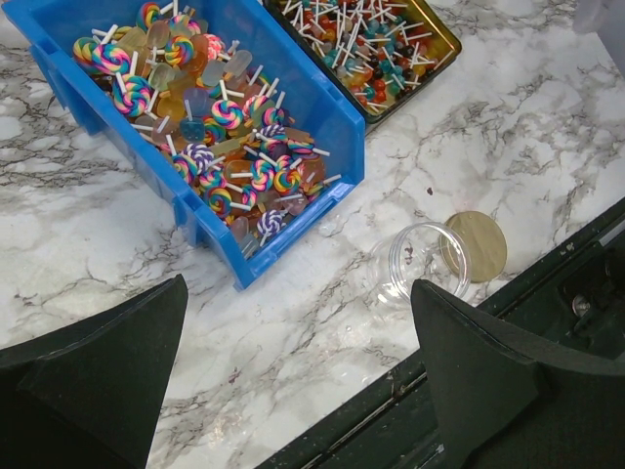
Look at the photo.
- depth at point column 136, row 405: 0.108 metres.
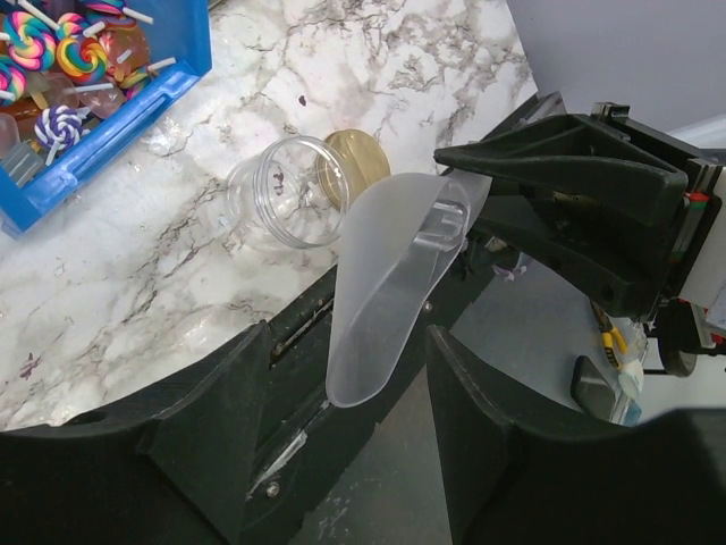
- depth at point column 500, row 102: 0.630 metres.
